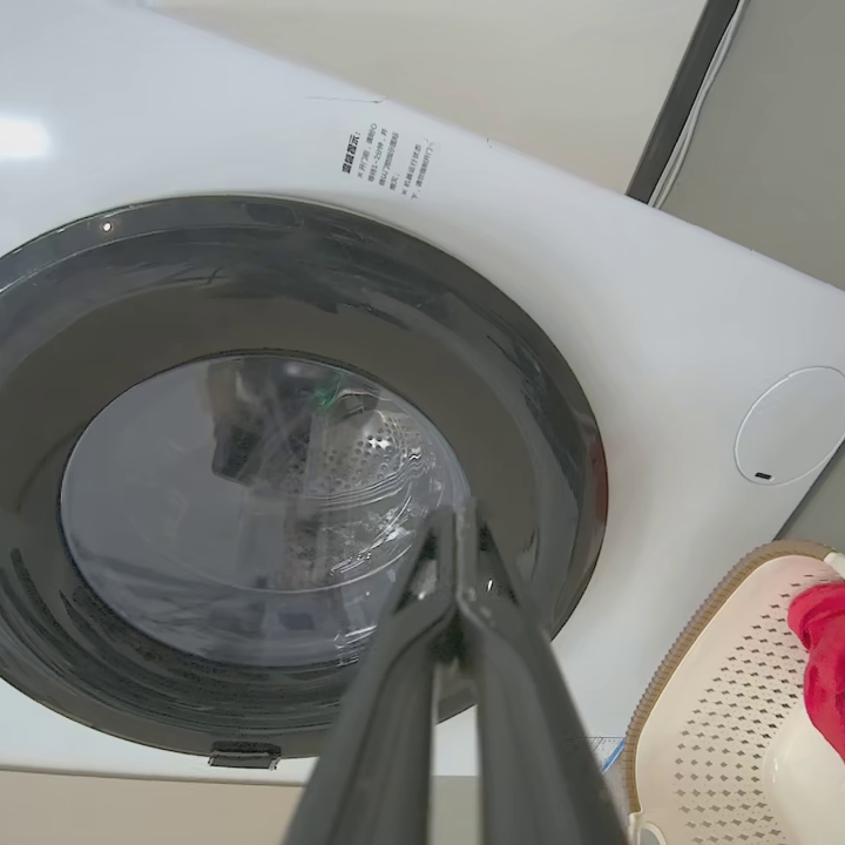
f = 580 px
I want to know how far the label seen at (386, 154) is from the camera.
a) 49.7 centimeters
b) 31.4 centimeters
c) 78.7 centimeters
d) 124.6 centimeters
b
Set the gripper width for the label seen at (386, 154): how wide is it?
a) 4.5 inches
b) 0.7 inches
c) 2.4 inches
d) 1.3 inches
d
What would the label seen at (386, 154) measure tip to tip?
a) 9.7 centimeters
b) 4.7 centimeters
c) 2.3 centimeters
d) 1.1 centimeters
b
